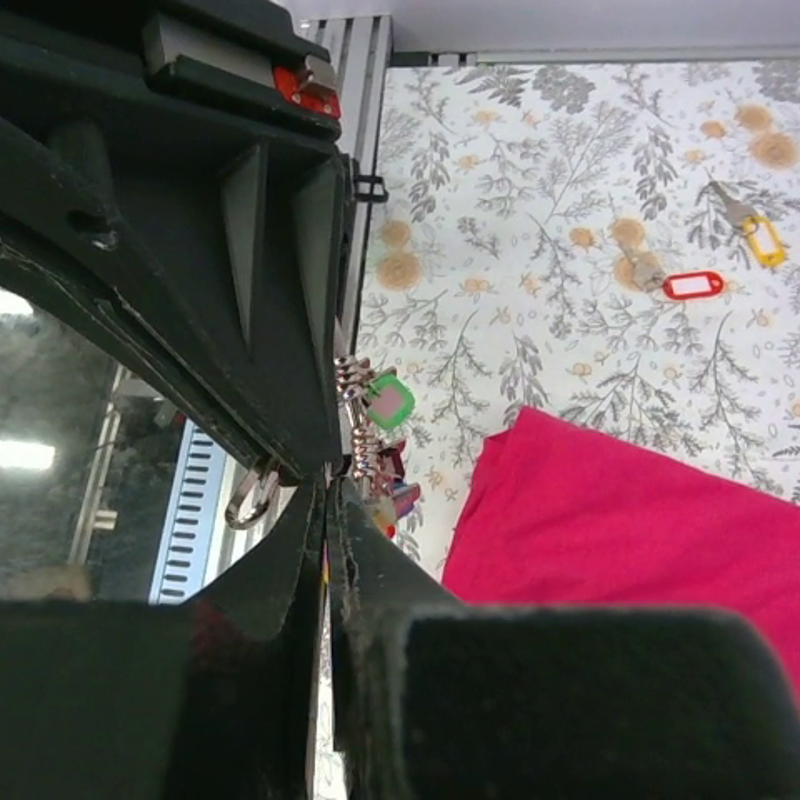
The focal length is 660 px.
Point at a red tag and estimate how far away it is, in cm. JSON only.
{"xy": [690, 284], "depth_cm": 53.6}
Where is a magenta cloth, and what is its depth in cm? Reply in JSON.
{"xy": [577, 515], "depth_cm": 45.7}
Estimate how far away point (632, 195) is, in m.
0.578
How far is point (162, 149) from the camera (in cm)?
13.2
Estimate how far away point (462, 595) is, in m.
0.450
